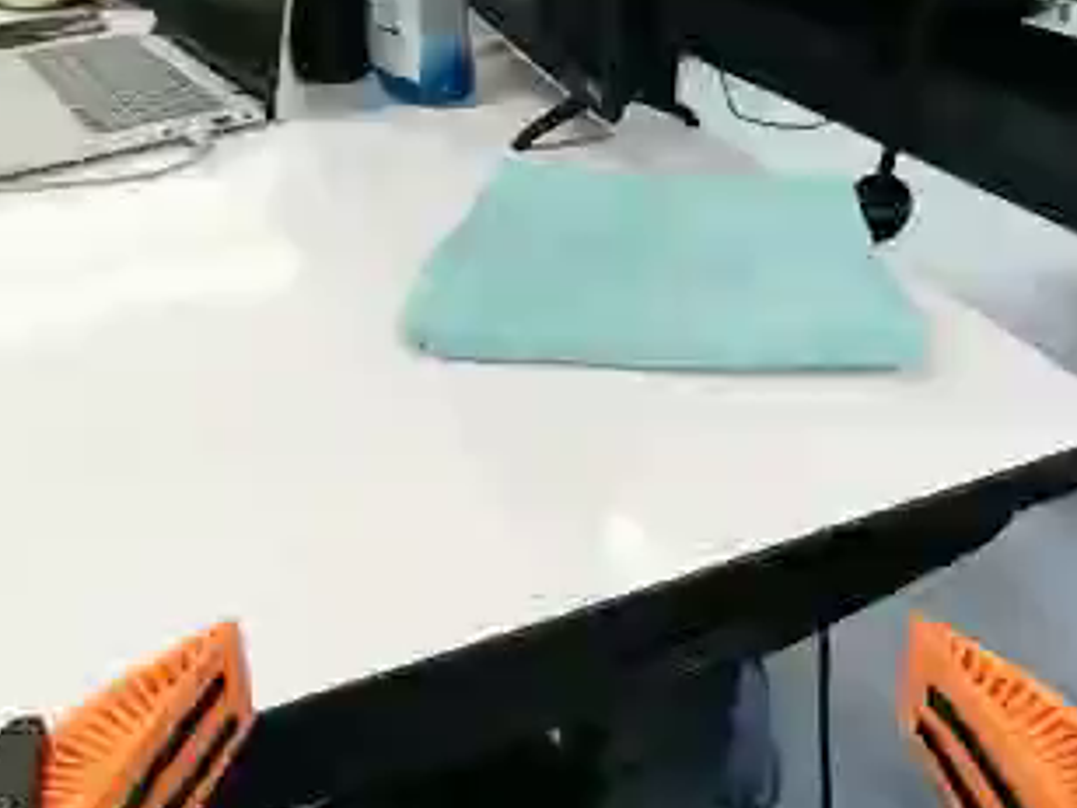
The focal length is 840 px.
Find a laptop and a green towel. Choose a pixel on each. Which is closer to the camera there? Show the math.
Laptop: pixel (194, 78), depth ≈ 72.0 cm
Green towel: pixel (589, 267), depth ≈ 46.1 cm
Depths: 46.1 < 72.0
Closer to the camera: green towel
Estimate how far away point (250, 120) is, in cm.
66.9
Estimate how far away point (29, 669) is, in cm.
26.0
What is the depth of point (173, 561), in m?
0.297
